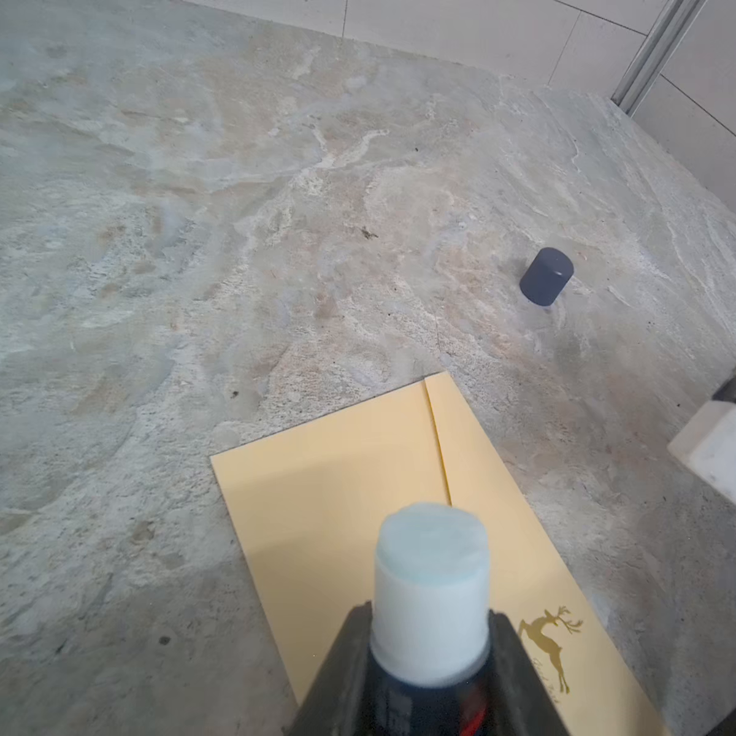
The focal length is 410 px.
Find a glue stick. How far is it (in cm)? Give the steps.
Location: (429, 627)
Endpoints: (372, 618), (488, 621)
Apparent span = sqrt((488 - 372)**2 + (621 - 618)**2) = 116 px
True span ~ 2.1 cm
Depth = focal length * true span / apparent span = 410 * 2.1 / 116 = 7.4 cm
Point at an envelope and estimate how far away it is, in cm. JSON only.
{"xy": [311, 484], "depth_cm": 15.6}
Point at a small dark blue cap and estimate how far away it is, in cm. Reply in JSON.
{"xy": [552, 269], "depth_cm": 25.4}
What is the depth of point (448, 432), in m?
0.190
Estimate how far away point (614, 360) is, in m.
0.264
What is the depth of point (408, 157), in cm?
31.7
